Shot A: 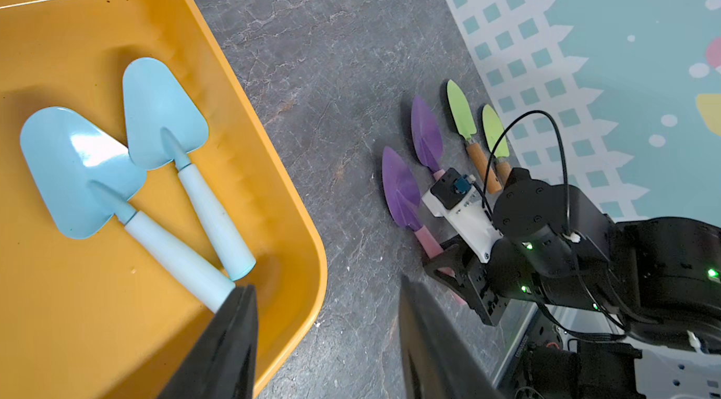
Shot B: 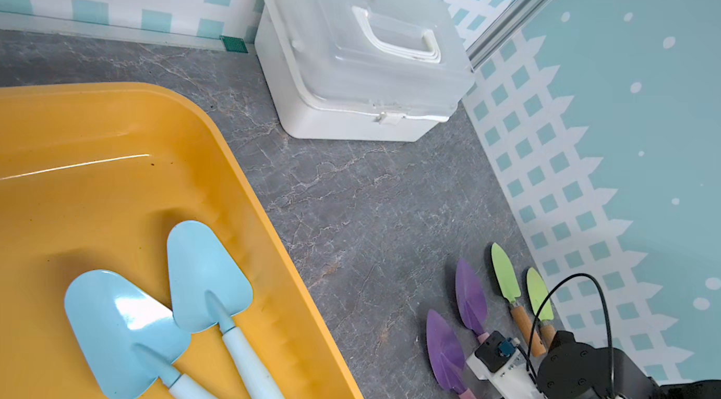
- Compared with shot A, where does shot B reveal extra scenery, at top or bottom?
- top
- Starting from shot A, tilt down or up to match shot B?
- up
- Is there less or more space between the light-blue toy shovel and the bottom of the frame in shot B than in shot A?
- less
